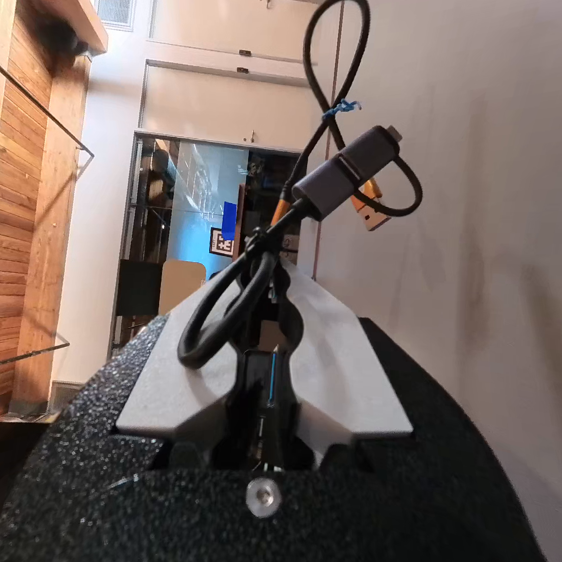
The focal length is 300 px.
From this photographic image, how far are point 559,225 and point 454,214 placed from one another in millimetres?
54

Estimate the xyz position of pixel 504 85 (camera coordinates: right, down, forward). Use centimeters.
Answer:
(9.4, -8.2, 13.7)

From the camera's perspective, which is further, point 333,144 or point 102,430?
point 333,144

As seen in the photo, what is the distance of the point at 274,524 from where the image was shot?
0.149 feet

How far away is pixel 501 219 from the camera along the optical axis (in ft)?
0.422

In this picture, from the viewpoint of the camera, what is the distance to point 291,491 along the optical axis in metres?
0.049

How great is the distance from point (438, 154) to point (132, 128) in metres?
4.571

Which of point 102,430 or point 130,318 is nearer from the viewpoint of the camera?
point 102,430

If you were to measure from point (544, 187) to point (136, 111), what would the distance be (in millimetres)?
4731

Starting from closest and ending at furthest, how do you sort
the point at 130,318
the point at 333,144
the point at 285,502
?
1. the point at 285,502
2. the point at 333,144
3. the point at 130,318

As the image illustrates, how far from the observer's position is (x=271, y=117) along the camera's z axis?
161.64 inches

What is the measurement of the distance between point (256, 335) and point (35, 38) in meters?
4.244

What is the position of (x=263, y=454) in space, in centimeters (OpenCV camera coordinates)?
(-3.1, 27.3, 45.6)

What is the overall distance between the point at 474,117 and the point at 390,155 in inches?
2.36

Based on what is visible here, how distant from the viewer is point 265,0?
4172mm

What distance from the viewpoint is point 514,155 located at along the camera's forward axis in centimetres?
12.7

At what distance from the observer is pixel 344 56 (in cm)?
41.9

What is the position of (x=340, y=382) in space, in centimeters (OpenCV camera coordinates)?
(1.4, 2.6, 7.4)

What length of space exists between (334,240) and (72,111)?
468.8 cm

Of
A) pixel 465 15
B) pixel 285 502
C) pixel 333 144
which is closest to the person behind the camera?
pixel 285 502

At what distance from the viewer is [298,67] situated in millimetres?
4125

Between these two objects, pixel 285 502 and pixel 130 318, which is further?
pixel 130 318

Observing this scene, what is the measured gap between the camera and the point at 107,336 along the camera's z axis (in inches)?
140.98
